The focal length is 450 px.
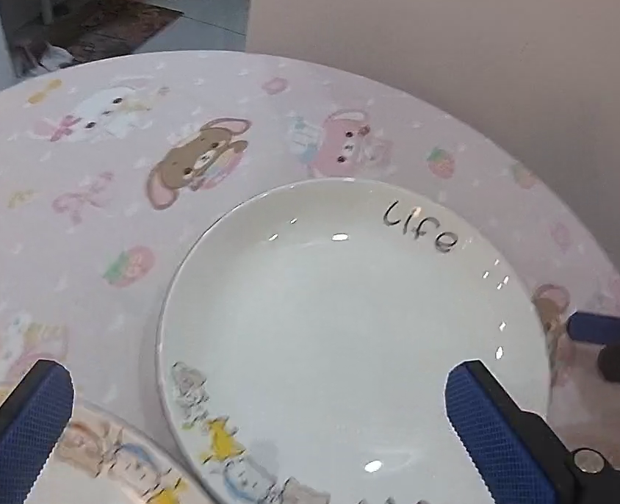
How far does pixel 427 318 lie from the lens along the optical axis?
255 mm

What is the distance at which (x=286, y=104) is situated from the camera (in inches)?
13.20

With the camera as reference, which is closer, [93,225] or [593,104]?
[93,225]

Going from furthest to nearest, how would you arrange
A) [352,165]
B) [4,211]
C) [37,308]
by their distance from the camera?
[352,165], [4,211], [37,308]

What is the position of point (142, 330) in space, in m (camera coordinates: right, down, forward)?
(-0.085, 0.041, 0.218)

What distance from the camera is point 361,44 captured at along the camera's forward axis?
1.437ft

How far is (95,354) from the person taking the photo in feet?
0.679

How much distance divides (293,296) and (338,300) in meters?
0.025

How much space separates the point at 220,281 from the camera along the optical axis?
0.773ft

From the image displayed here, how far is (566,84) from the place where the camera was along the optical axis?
0.361 metres

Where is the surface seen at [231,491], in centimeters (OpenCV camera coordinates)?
(-3.0, 9.9, 16.6)

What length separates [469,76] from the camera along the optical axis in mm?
407

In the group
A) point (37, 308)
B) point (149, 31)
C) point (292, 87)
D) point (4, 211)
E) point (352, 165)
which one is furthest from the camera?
point (149, 31)

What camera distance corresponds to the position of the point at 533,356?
21.8 centimetres

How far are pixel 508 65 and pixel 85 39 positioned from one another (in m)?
1.655

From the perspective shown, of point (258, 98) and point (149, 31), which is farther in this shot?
point (149, 31)

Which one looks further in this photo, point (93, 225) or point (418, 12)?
point (418, 12)

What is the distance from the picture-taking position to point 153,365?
0.210 m

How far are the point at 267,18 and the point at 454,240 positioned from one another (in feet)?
1.147

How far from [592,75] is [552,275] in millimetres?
207

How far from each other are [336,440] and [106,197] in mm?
195

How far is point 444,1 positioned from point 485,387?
384mm

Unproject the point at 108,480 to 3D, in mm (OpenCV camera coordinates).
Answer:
(-78, 93, 152)
